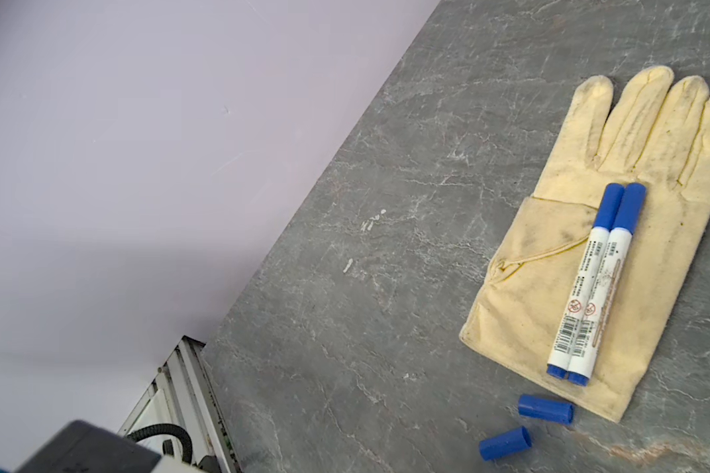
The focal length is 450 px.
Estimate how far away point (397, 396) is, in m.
0.387
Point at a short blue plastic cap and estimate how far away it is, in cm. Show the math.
Location: (536, 408)
Endpoints: (518, 403), (573, 414)
Size in pixels = sqrt((573 - 518)^2 + (414 - 403)^2) = 56 px
True size ≈ 3.5 cm
Distance = focal length * true size / size in pixels = 450 * 3.5 / 56 = 28.1 cm
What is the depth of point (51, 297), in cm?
55.0
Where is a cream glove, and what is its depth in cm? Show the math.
Location: (669, 137)
Endpoints: (536, 383), (678, 82)
Size in pixels = sqrt((678 - 536)^2 + (383 - 82)^2) = 333 px
True size ≈ 23.2 cm
Distance = focal length * true size / size in pixels = 450 * 23.2 / 333 = 31.4 cm
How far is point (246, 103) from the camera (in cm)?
57.1
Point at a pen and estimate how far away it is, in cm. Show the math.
Location: (585, 347)
Endpoints: (574, 383), (635, 182)
Size in pixels = sqrt((635 - 574)^2 + (383 - 182)^2) = 210 px
True size ≈ 13.7 cm
Distance = focal length * true size / size in pixels = 450 * 13.7 / 210 = 29.4 cm
